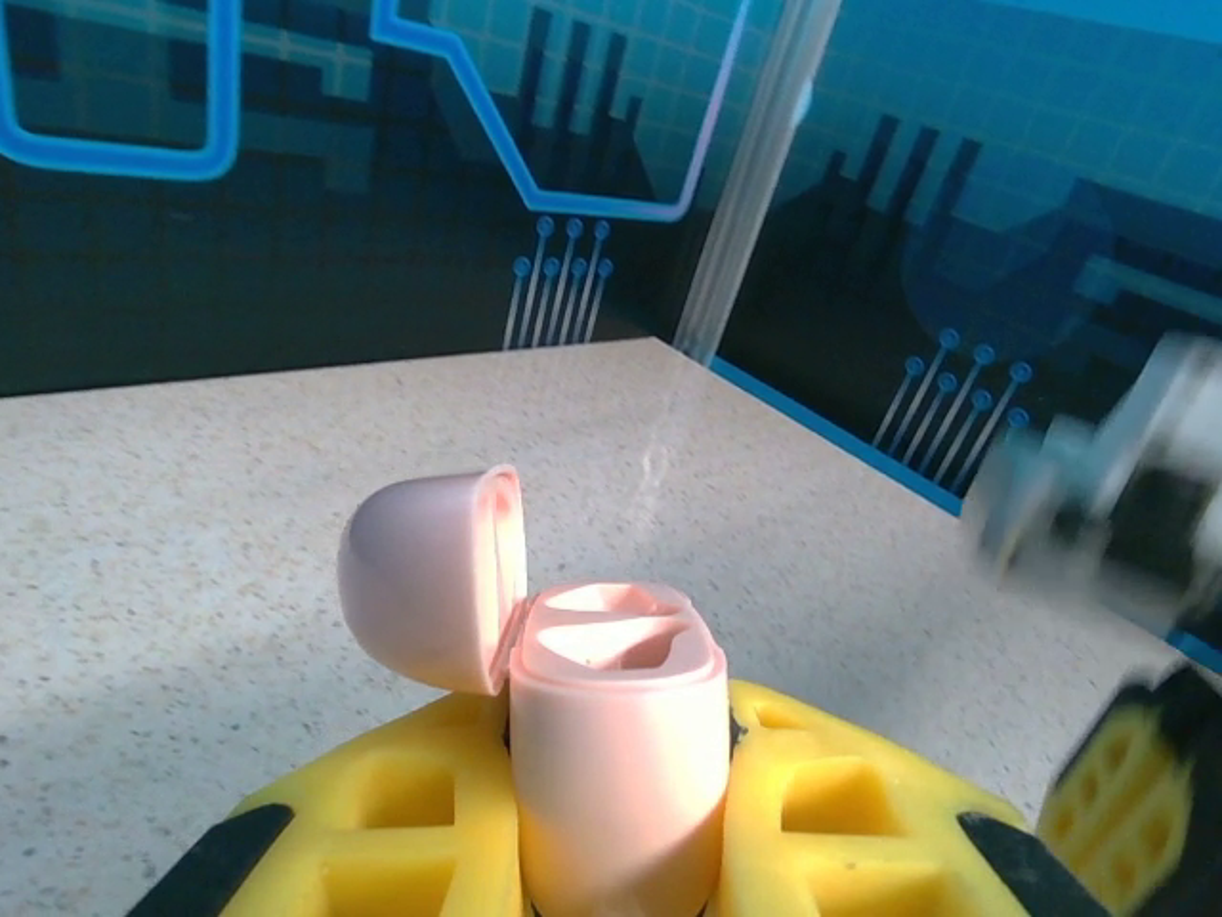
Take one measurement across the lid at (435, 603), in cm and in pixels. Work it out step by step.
Real span ≈ 2.0 cm
Edge pixels: (425, 479), (443, 688)
Span in the image = √((443 - 425)² + (688 - 479)²) = 210 px
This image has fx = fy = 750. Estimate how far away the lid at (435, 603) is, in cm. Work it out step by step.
Depth = focal length × real span / span in the image = 750 × 2.0 / 210 = 7.1 cm
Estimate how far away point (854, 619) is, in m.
0.496
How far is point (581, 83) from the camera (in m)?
0.640
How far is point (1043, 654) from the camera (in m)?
0.518
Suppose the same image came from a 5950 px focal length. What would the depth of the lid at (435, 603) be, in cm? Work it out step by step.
Depth = focal length × real span / span in the image = 5950 × 2.0 / 210 = 56.7 cm
